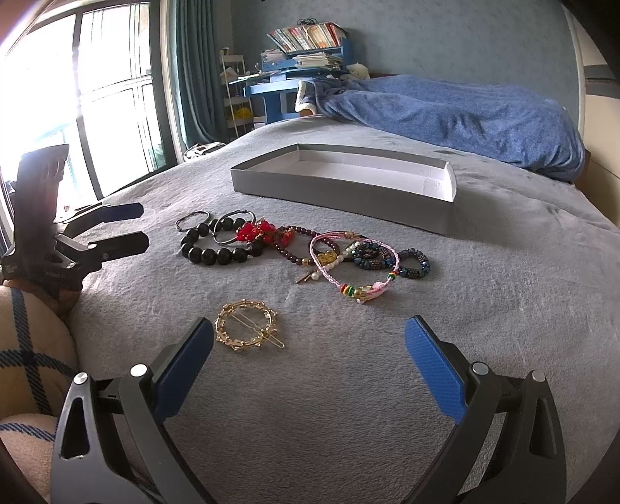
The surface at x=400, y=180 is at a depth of 33.9 cm.
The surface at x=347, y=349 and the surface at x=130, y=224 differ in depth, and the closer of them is the surface at x=347, y=349.
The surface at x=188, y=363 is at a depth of 7.8 cm.
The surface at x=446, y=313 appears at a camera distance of 13.9 cm.
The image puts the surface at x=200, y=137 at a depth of 176.7 cm.
